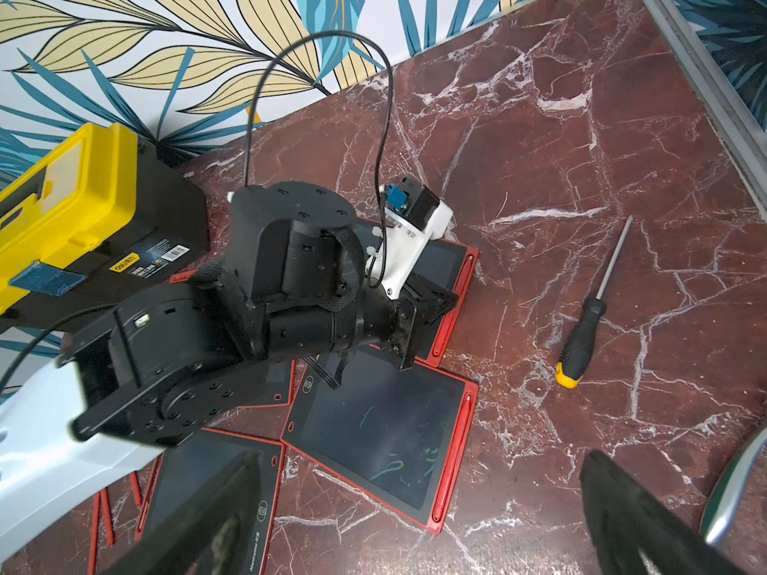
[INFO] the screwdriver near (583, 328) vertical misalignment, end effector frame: 9.2 cm down
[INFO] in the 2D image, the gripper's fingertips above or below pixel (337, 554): Above
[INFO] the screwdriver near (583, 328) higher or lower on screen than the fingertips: Higher
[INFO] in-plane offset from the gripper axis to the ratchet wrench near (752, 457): 26.2 cm to the right, 14.0 cm down
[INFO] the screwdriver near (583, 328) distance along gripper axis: 20.5 cm
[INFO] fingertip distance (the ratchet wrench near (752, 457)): 31.6 cm
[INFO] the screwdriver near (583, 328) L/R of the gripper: Right
